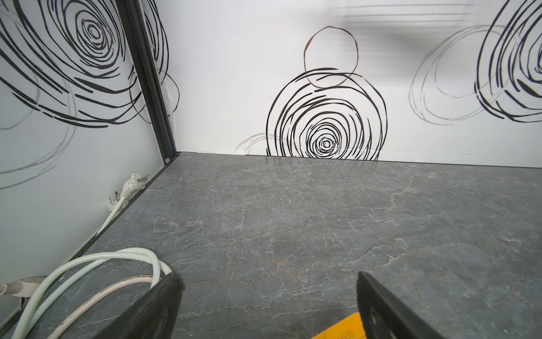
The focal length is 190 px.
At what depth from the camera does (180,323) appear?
189 millimetres

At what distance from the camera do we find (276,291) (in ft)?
0.706

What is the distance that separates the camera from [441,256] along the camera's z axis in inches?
10.12

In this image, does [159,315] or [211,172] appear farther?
[211,172]

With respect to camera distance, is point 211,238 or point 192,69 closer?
point 211,238

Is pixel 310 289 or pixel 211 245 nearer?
pixel 310 289

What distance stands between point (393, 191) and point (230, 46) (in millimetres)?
458

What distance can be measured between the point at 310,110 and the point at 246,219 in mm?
317

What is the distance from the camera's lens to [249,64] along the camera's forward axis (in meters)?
0.449

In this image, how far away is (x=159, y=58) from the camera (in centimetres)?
45.7

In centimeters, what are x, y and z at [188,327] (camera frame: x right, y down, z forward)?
(-8.0, 14.3, 18.6)

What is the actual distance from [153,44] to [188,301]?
51.0 cm

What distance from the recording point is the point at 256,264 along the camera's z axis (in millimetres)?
242

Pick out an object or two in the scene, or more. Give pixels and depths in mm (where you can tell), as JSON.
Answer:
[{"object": "white plug", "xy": [132, 183], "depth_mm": 375}, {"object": "yellow power strip", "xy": [343, 327]}]

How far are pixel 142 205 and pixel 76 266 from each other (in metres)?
0.111

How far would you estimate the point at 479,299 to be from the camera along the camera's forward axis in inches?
8.39

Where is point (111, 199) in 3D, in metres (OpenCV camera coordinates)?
(-0.302, 0.048, 0.362)

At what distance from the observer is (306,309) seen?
20.1cm
